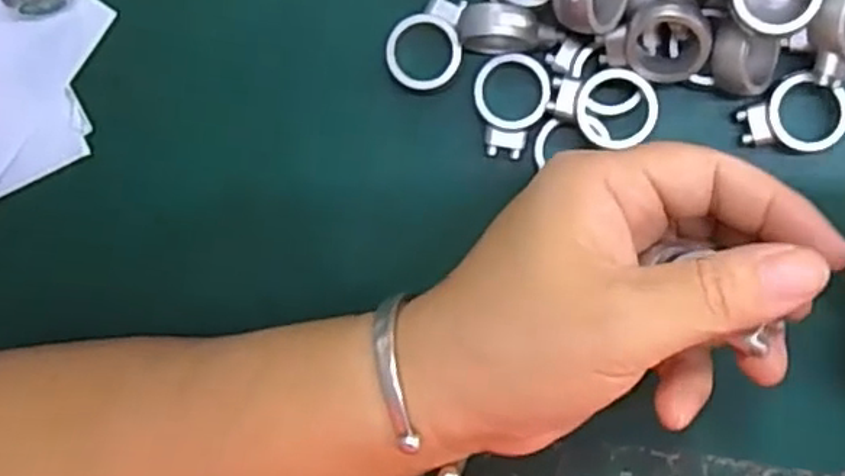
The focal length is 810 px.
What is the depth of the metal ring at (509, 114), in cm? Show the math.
Edge pixels: (512, 53), (512, 159)
True size ≈ 3.5 cm
Size in pixels = 159 - 53 = 106 px
Distance from the camera = focal length · true size / size in pixels = 810 · 3.5 / 106 = 26.7 cm
